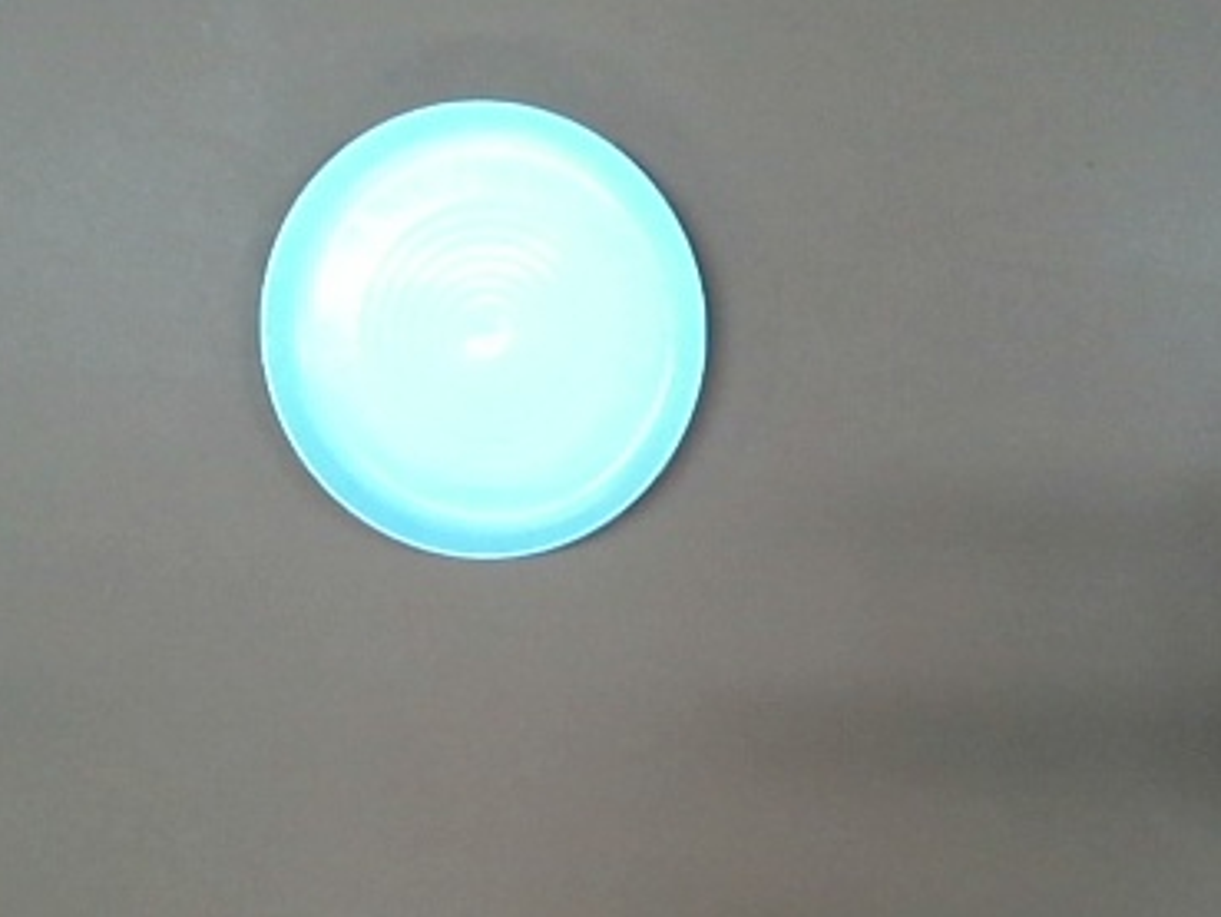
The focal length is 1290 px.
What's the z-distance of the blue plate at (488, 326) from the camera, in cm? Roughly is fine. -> 55 cm
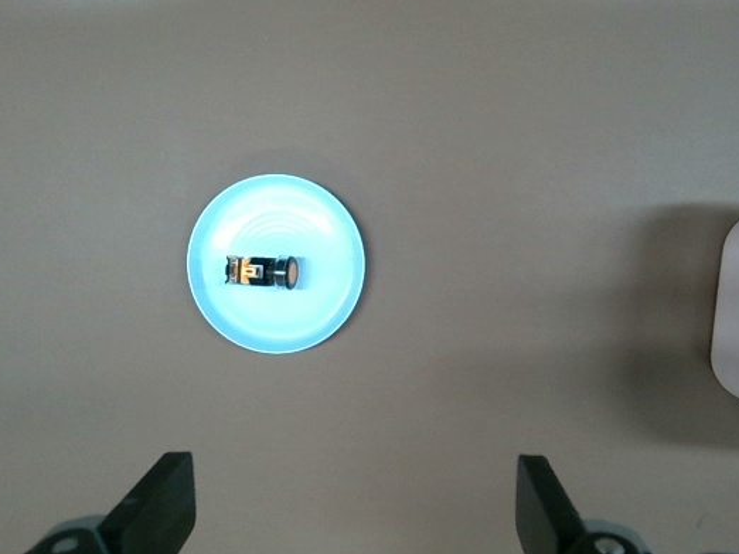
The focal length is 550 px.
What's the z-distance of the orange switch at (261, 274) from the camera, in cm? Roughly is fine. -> 55 cm
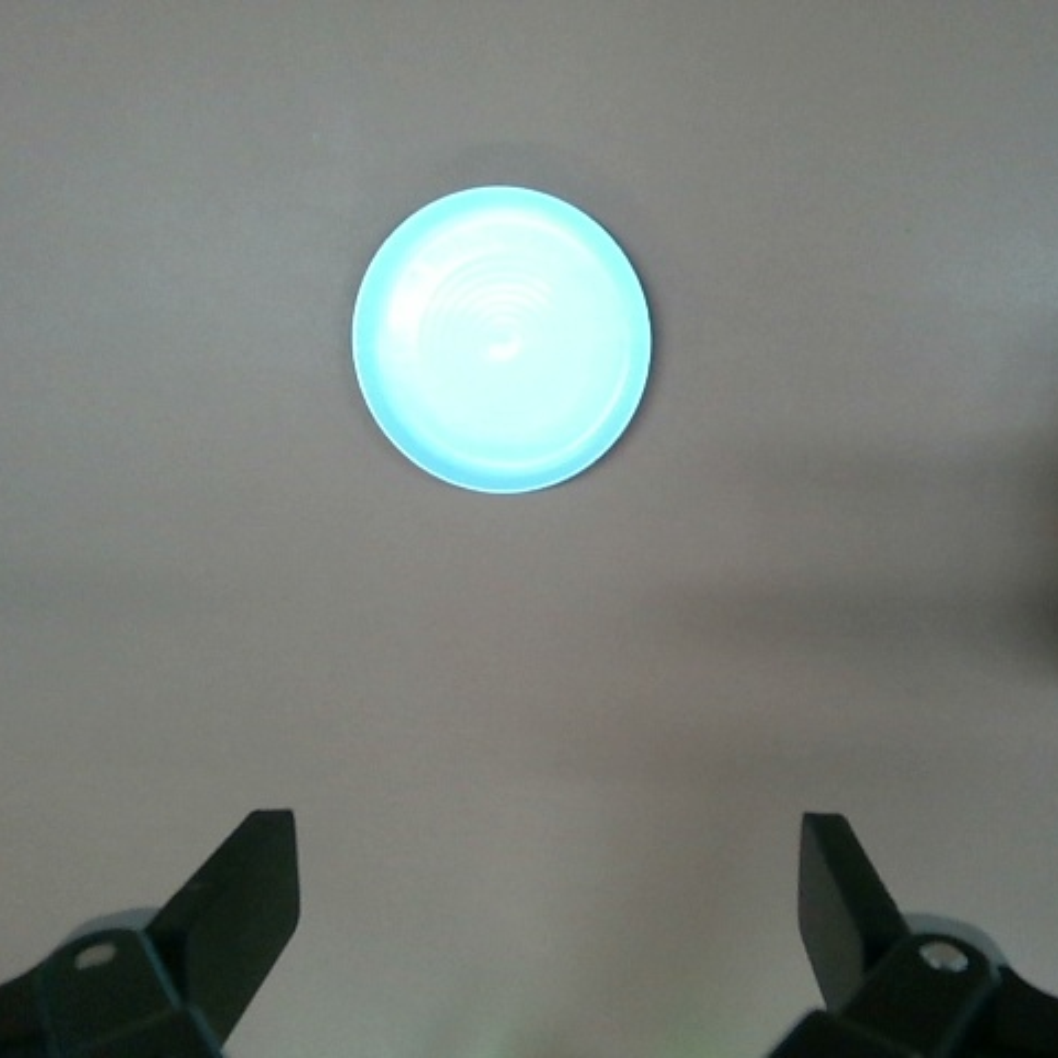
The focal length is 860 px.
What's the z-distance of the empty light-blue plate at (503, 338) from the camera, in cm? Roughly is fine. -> 54 cm
